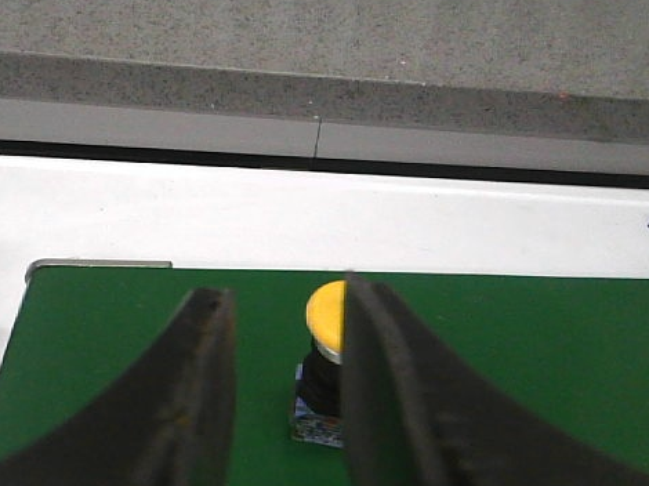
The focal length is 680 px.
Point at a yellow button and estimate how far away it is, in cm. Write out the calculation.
Position in the image: (326, 305)
Edges: (325, 283), (325, 348)
Apparent span = 348 − 283 = 65 px
Physical span ≈ 2.8 cm
Distance from the camera = focal length × physical span ÷ apparent span = 680 × 2.8 ÷ 65 = 29.3 cm
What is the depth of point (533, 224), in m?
0.556
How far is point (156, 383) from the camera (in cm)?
8.1
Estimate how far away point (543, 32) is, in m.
0.627
